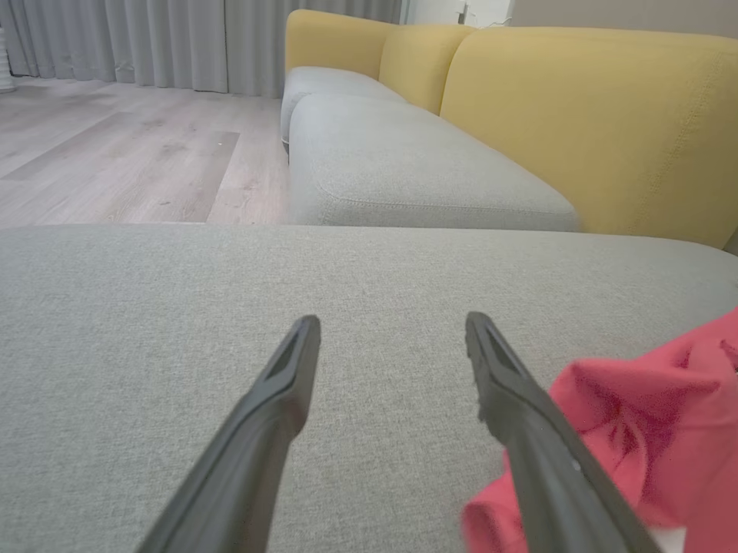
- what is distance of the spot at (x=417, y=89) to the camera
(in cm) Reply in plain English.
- Roughly 186.3 cm from the viewpoint.
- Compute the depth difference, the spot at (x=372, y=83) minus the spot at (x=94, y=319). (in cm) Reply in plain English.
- I'd say 184.9 cm.
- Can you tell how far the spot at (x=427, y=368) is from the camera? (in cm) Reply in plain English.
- That's 24.8 cm.
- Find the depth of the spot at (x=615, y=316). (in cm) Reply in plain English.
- It's about 32.3 cm away.
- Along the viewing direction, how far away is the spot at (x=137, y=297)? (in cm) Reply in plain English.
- That's 28.9 cm.
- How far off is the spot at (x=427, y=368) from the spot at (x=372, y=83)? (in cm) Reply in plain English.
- Looks like 218.3 cm.
